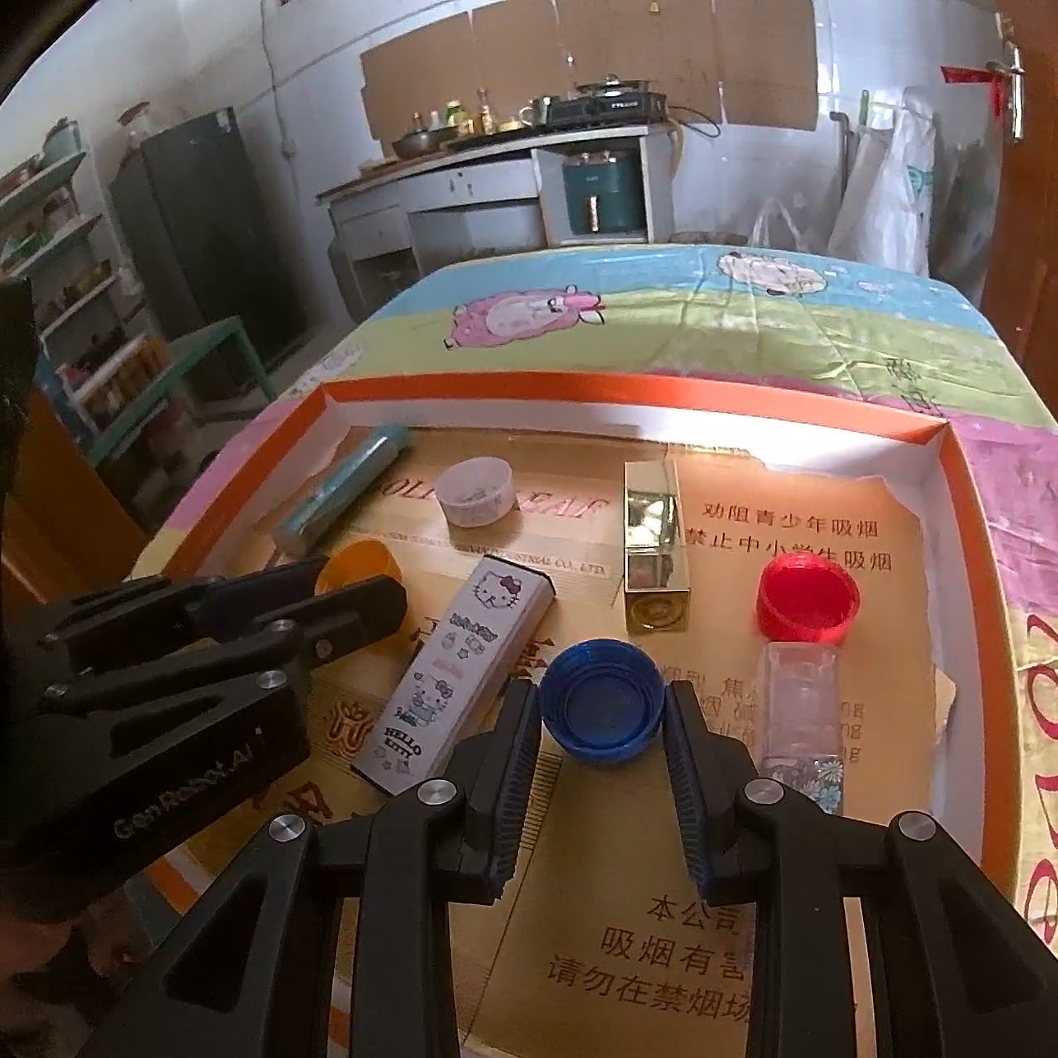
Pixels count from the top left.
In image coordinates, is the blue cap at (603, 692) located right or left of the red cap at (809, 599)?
left
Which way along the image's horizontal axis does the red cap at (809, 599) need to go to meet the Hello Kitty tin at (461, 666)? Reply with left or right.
left
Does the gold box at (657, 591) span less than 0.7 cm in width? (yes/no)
no
